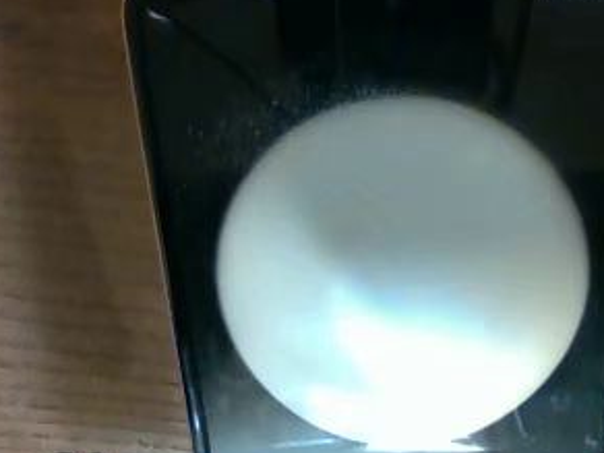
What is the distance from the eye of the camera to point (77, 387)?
4.66 inches

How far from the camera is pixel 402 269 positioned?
9.5cm

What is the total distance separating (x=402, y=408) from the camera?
10.1cm

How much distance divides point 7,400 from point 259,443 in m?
0.043

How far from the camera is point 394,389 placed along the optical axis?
0.327 feet

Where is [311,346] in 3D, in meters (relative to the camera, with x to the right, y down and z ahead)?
(0.002, 0.018, 0.100)

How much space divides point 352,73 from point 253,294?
3.5cm

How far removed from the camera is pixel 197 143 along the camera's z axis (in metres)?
0.103

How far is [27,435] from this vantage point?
12.2cm

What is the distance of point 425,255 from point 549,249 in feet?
0.061

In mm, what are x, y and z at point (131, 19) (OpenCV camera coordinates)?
(-23, -29, 101)

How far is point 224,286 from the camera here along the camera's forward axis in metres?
0.103

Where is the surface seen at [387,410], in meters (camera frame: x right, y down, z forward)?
(0.013, 0.028, 0.101)

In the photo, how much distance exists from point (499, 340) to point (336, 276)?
1.03 inches

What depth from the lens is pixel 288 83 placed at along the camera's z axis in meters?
0.099

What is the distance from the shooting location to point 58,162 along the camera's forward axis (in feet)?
0.358

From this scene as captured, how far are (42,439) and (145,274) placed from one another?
0.117 feet
